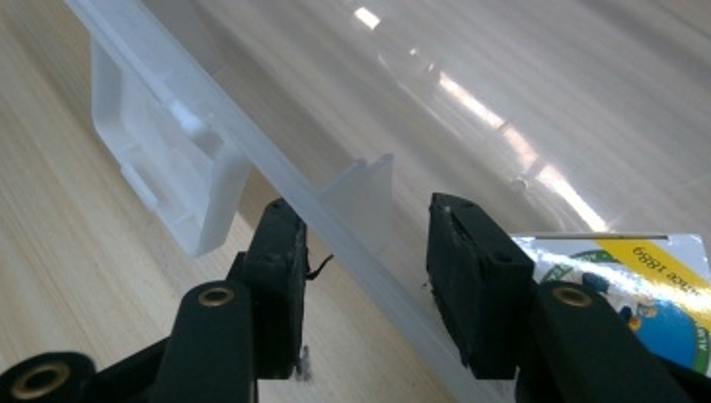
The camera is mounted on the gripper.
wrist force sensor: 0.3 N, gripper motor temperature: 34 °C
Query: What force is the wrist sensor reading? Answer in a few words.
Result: 0.3 N
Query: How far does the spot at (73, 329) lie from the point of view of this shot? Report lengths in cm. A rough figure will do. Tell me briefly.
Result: About 18 cm from the camera.
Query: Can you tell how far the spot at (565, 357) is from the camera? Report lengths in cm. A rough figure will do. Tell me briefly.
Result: 6 cm or so.
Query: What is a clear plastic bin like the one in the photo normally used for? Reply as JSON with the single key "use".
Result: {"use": "storing and holding items"}
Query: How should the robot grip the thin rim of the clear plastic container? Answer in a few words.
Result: Gently, with one finger either side
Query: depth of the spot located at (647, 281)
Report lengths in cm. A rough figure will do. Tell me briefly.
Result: Estimated at 10 cm.
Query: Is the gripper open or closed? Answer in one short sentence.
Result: The gripper is open.
